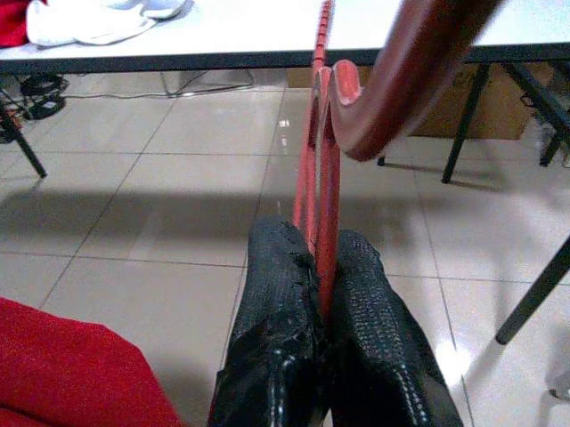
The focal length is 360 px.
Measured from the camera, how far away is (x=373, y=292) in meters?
0.065

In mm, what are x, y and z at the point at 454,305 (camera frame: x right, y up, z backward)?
(437, -240, -933)

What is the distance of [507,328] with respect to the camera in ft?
2.718

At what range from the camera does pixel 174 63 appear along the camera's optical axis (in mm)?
415

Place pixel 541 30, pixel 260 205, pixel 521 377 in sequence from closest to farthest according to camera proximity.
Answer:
pixel 541 30 < pixel 521 377 < pixel 260 205

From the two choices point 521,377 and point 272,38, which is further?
point 521,377

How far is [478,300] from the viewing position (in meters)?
0.940

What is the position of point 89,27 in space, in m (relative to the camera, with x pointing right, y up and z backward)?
(-0.244, 0.232, -0.452)

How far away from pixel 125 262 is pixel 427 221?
0.943 m

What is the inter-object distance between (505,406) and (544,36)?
742 mm

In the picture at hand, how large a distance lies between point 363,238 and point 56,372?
31.0 centimetres

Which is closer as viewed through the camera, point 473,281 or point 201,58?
point 201,58

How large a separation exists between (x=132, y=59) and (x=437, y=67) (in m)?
0.446

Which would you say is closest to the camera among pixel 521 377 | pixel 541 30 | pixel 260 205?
pixel 541 30

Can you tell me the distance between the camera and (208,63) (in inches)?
16.20

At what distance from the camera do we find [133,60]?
416 mm

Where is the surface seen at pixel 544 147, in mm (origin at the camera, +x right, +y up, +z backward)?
(969, 244, -1348)

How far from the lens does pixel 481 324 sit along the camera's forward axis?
2.935 ft

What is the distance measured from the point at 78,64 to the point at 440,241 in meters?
0.998

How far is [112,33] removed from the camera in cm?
45.2

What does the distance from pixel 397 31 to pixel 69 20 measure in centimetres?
53.5

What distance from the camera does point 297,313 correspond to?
59 mm

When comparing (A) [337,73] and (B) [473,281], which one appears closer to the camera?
(A) [337,73]
